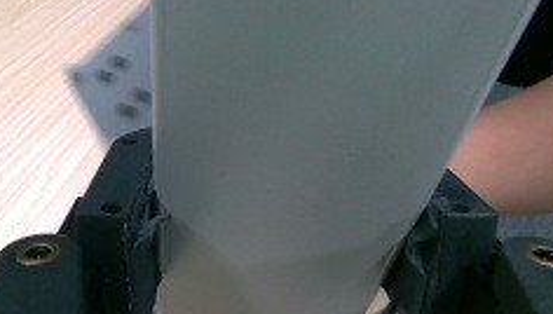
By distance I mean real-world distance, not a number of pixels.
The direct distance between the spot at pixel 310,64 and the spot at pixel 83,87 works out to 133 mm.
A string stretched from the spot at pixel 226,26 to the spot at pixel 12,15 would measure 468 mm.
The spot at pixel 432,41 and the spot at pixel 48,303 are 56 mm apart.
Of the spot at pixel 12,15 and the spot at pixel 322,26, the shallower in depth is the spot at pixel 322,26.
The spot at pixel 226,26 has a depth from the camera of 62 mm.
